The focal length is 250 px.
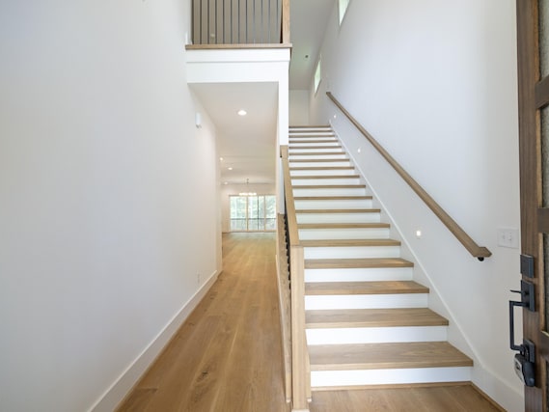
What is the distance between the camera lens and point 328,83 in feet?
21.1

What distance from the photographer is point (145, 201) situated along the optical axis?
1.99m

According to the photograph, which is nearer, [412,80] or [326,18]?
[412,80]

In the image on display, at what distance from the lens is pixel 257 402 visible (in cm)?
160

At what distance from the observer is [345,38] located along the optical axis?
493 centimetres

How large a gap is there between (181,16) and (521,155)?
348 cm

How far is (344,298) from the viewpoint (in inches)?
85.1

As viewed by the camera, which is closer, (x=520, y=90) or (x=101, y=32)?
(x=520, y=90)

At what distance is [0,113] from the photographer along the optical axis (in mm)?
900

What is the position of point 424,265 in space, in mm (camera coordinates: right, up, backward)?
(1310, -524, -2244)

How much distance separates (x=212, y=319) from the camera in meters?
2.82

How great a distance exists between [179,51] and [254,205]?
1115 centimetres

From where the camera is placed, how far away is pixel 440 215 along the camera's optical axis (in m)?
1.88

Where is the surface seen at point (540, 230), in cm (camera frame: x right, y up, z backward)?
(84, -8, -81)

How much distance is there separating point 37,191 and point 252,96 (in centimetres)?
283

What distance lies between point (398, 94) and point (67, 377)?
344 cm

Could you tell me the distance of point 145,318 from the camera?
193 cm

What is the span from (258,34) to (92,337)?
661 cm

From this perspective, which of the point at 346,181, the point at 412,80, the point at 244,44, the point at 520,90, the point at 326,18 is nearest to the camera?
the point at 520,90

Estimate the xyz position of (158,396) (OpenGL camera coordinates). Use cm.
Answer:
(-76, -125, -167)

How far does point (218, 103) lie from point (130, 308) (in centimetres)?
287

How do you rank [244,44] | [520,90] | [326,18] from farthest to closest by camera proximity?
[326,18] → [244,44] → [520,90]

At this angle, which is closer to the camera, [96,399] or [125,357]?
[96,399]
